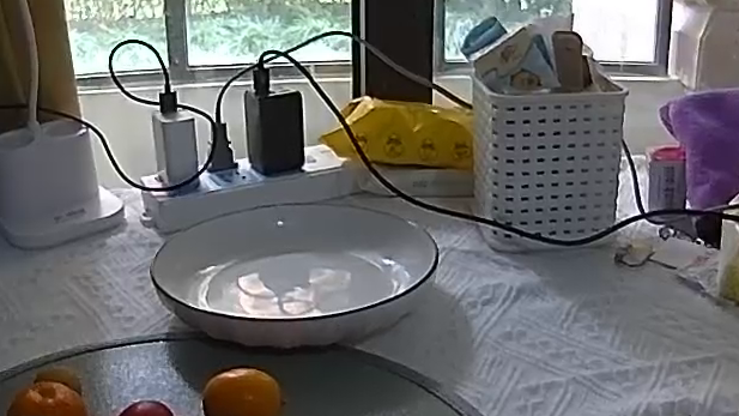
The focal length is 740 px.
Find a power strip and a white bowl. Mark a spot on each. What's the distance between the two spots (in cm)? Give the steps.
Power strip: pixel (323, 175), depth ≈ 61.5 cm
White bowl: pixel (323, 272), depth ≈ 48.6 cm
Difference across the image ≈ 7.1 cm
Depth difference = 61.5 - 48.6 = 12.9 cm
Straight-line distance = √(difference across the image² + depth difference²) = √(7.1² + 12.9²) = 14.7 cm
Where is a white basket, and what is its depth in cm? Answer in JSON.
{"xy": [543, 149], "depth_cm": 48.8}
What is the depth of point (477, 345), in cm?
40.9
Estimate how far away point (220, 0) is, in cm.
204.7
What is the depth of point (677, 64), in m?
2.142
